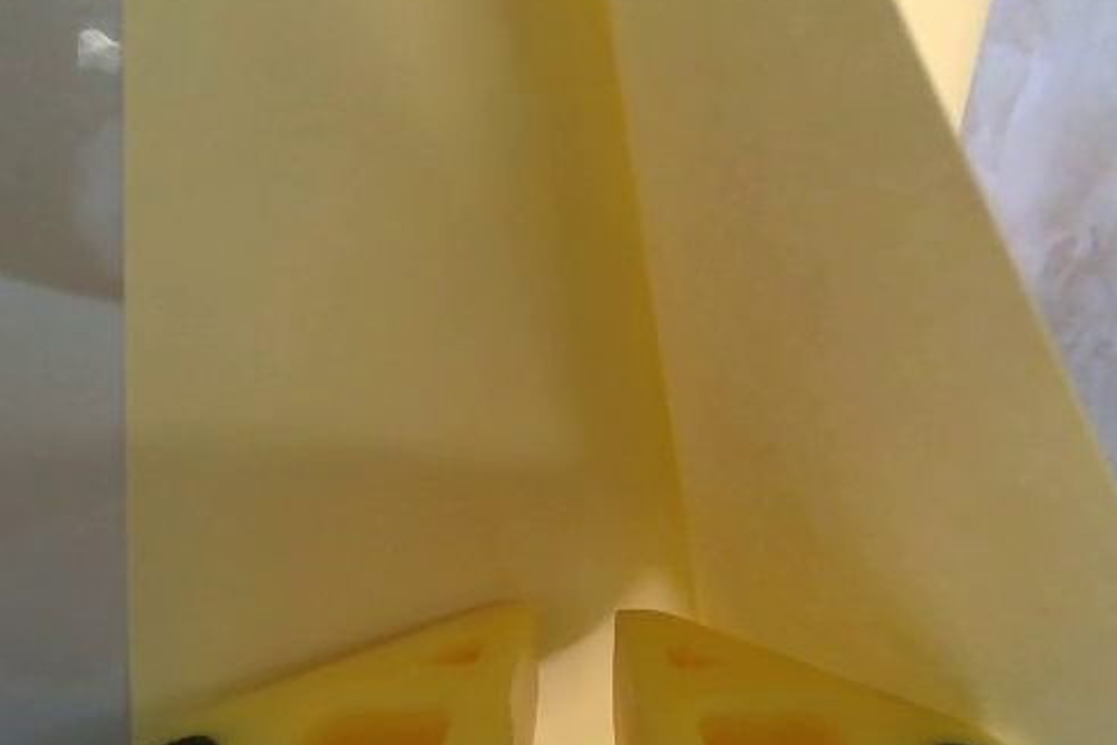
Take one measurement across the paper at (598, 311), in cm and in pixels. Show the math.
True span ≈ 6.4 cm
Edges: (130, 313), (1032, 310)
Span in pixels = sqrt((1032 - 130)^2 + (313 - 310)^2) = 902 px
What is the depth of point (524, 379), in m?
0.083
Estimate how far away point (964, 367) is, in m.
0.068
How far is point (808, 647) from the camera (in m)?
0.086
